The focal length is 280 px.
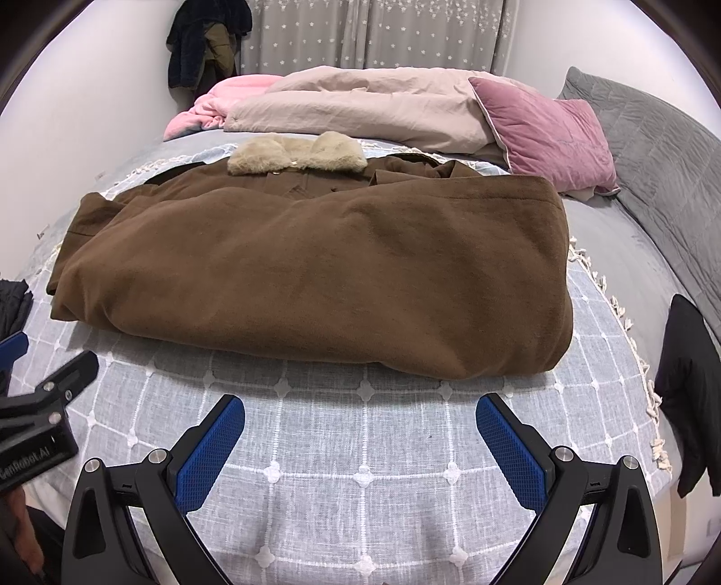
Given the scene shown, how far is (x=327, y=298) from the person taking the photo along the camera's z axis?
0.193 meters

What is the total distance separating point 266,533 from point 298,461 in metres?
0.064

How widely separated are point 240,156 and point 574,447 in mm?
610

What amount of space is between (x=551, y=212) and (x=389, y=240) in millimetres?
145

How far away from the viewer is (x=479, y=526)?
5.91 inches

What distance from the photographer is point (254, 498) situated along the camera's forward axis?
6.18 inches

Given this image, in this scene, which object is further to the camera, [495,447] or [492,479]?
[492,479]

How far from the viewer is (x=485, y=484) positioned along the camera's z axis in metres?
0.174

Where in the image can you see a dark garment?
(690, 396)

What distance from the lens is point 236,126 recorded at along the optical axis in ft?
2.222

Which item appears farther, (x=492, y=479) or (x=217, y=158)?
(x=217, y=158)

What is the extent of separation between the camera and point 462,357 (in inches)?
8.20

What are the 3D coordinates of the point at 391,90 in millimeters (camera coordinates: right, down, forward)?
(98, -707, 669)

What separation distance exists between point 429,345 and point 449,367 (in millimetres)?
27

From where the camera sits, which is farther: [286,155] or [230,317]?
[286,155]

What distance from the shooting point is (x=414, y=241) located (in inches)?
7.80

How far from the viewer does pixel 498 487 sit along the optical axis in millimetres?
171

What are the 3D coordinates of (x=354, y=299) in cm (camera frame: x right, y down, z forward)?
(-0.5, -0.9, 19.5)
